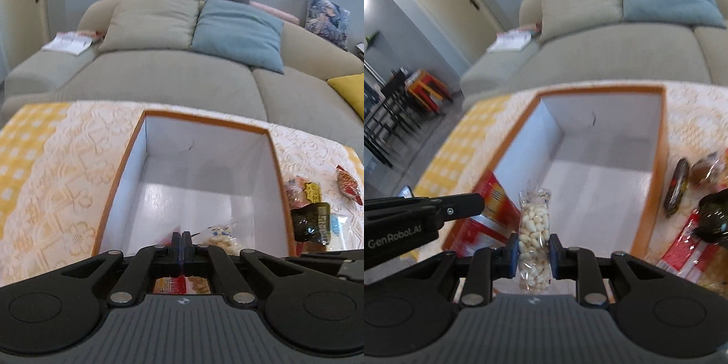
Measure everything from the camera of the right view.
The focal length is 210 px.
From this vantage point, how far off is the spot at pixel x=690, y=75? That's 38.4 cm.
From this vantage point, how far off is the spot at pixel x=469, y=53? That's 210.4 cm.
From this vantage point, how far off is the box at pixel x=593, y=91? That's 29.1 cm.
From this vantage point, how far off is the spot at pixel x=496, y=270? That's 8.8 cm.
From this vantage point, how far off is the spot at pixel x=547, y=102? That's 35.3 cm.
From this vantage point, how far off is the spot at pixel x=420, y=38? That's 159.1 cm.
